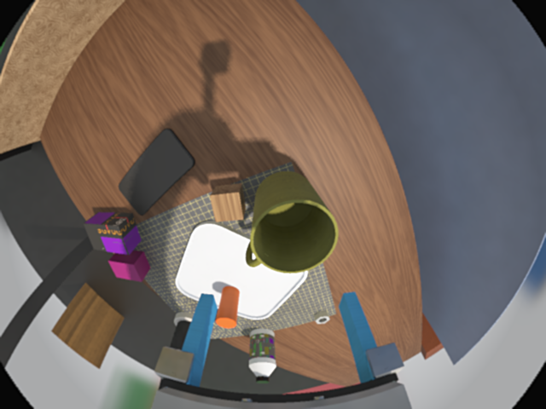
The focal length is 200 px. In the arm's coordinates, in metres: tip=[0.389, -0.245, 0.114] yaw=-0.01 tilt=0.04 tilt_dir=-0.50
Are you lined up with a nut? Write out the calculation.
Nut: at (321, 315)
Where the gripper would land: (271, 207)
Offset right in the image ~ 0.118 m
Offset up in the image ~ -0.280 m
Image right, in the arm's axes = (cos(yaw), sin(yaw)) = (cos(-0.01), sin(-0.01)) = (1.000, -0.010)
Image up, in the arm's axes = (-sin(yaw), cos(yaw)) = (0.010, 1.000)
Move = offset right * image right + offset up * image up = 0.118 * (1.000, -0.010) + (-0.280) * (0.010, 1.000) = (0.115, -0.281) m
Goal = tip + move = (0.389, -0.245) + (0.115, -0.281) = (0.504, -0.526) m
Length of the move = sqrt(0.115**2 + (-0.281)**2) = 0.304 m
Lined up (within 0.02 m)? 0.304 >= 0.02, so no
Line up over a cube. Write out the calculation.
Cube: at (228, 202)
Where the gripper would land: (271, 207)
Offset right in the image ~ -0.057 m
Offset up in the image ~ 0.023 m
Image right, in the arm's axes = (cos(yaw), sin(yaw)) = (cos(-0.01), sin(-0.01)) = (1.000, -0.010)
Image up, in the arm's axes = (-sin(yaw), cos(yaw)) = (0.010, 1.000)
Move = offset right * image right + offset up * image up = -0.057 * (1.000, -0.010) + 0.023 * (0.010, 1.000) = (-0.057, 0.024) m
Goal = tip + move = (0.389, -0.245) + (-0.057, 0.024) = (0.332, -0.221) m
Length of the move = sqrt((-0.057)**2 + 0.024**2) = 0.062 m
Lined up before the move (within 0.02 m)? 0.062 >= 0.02, so no
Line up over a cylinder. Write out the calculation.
Cylinder: at (228, 307)
Where the gripper would land: (271, 207)
Offset right in the image ~ -0.078 m
Offset up in the image ~ -0.172 m
Image right, in the arm's axes = (cos(yaw), sin(yaw)) = (cos(-0.01), sin(-0.01)) = (1.000, -0.010)
Image up, in the arm's axes = (-sin(yaw), cos(yaw)) = (0.010, 1.000)
Move = offset right * image right + offset up * image up = -0.078 * (1.000, -0.010) + (-0.172) * (0.010, 1.000) = (-0.080, -0.171) m
Goal = tip + move = (0.389, -0.245) + (-0.080, -0.171) = (0.309, -0.416) m
Length of the move = sqrt((-0.080)**2 + (-0.171)**2) = 0.189 m
Lined up before the move (within 0.02 m)? 0.189 >= 0.02, so no
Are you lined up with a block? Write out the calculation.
Block: at (130, 265)
Where the gripper would land: (271, 207)
Offset right in the image ~ -0.267 m
Offset up in the image ~ -0.102 m
Image right, in the arm's axes = (cos(yaw), sin(yaw)) = (cos(-0.01), sin(-0.01)) = (1.000, -0.010)
Image up, in the arm's axes = (-sin(yaw), cos(yaw)) = (0.010, 1.000)
Move = offset right * image right + offset up * image up = -0.267 * (1.000, -0.010) + (-0.102) * (0.010, 1.000) = (-0.268, -0.099) m
Goal = tip + move = (0.389, -0.245) + (-0.268, -0.099) = (0.121, -0.344) m
Length of the move = sqrt((-0.268)**2 + (-0.099)**2) = 0.286 m
Lined up (within 0.02 m)? 0.286 >= 0.02, so no
